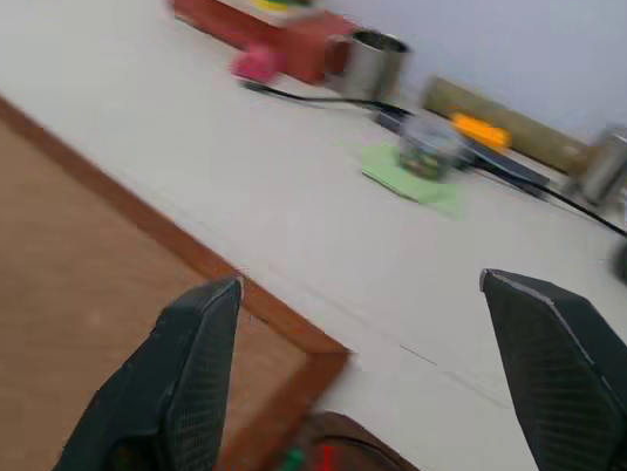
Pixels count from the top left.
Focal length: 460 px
[request] What's the extra depth of point <271, 99> beyond point <382, 367>? No need to be exact.
[reply] 24 centimetres behind.
[request] Camera-wise, point <203, 348> or point <329, 360>, which is closer?
[reply] Closer: point <203, 348>
[request] How far away from the viewer does point <592, 314> sit? No need to be exact.
[reply] I'd say 7 centimetres.
[request] How far do you reckon point <203, 348> is from point <271, 99>? No need to be exact.
[reply] About 46 centimetres apart.
[request] distance from point <592, 314> to point <293, 403>? No need to be exact.
[reply] They're about 18 centimetres apart.
[request] Say the depth of point <247, 469>. No need to be exact.
[reply] The camera is 20 centimetres from point <247, 469>.
